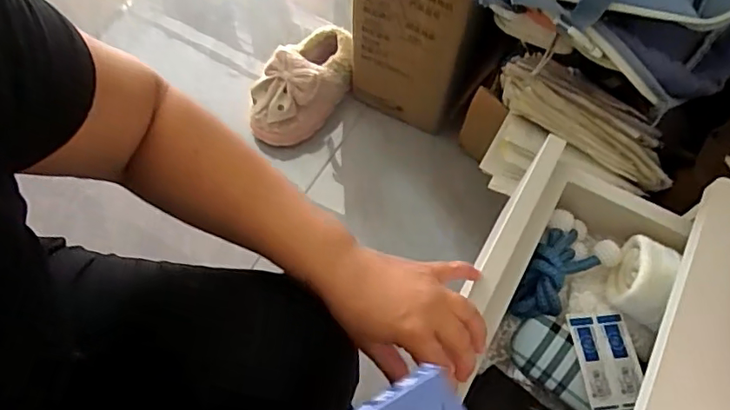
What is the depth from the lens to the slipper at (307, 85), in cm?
95.2
